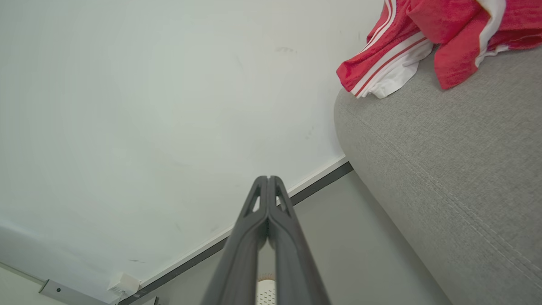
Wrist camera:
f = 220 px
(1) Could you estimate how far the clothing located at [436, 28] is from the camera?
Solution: Looking through the camera, the clothing located at [436, 28] is about 0.239 m away.
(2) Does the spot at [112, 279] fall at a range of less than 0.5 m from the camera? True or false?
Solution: false
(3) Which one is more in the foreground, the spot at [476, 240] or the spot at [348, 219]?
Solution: Between the spot at [348, 219] and the spot at [476, 240], the nearer to the camera turns out to be the spot at [476, 240].
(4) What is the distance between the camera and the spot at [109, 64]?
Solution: The spot at [109, 64] has a depth from the camera of 0.513 m.
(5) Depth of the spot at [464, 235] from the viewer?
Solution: The camera depth at the spot at [464, 235] is 0.183 m.
